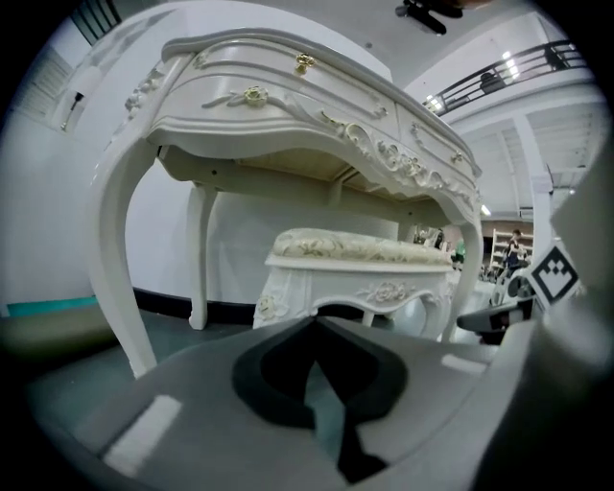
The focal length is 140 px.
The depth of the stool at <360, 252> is 169 mm.
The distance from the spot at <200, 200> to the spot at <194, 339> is 483 mm.
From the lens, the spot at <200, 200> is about 378 mm away.
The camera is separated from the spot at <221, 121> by 110 mm.
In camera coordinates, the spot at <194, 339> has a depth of 374 mm.
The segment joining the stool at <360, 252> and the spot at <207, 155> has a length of 232 mm.
